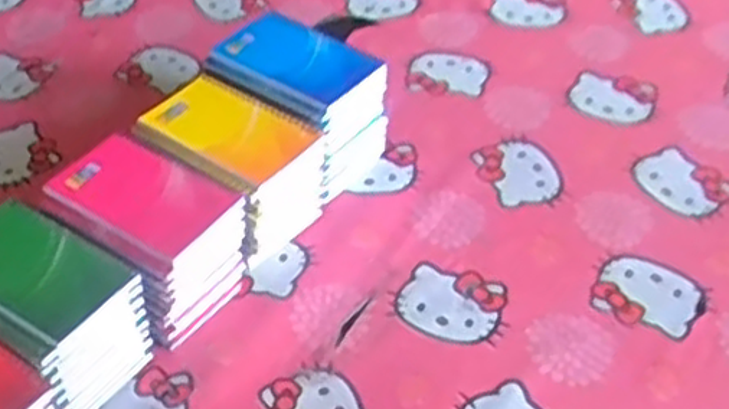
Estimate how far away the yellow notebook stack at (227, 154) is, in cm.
78.2
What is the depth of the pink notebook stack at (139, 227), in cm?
73.3
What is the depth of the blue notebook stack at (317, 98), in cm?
83.0
